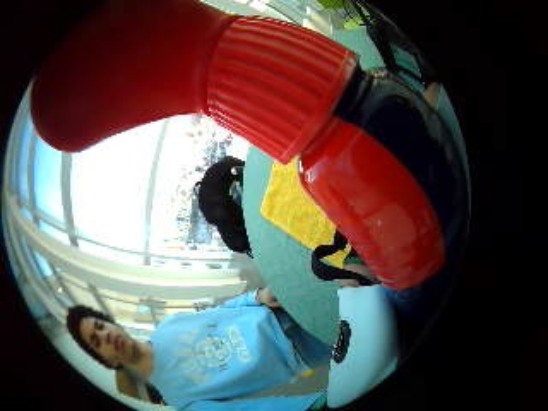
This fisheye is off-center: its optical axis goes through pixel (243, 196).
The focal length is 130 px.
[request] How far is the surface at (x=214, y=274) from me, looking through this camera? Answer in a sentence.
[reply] The range from the camera to the surface at (x=214, y=274) is 1397mm.
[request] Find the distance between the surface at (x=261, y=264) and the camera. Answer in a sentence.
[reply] The picture puts the surface at (x=261, y=264) at a depth of 360mm.
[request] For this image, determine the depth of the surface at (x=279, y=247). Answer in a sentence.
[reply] In this image, the depth of the surface at (x=279, y=247) is roughly 316mm.
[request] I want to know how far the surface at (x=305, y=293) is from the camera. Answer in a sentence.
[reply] Looking through the camera, the surface at (x=305, y=293) is about 219mm away.
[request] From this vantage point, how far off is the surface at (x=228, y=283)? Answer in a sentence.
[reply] The depth of the surface at (x=228, y=283) is 1321mm.
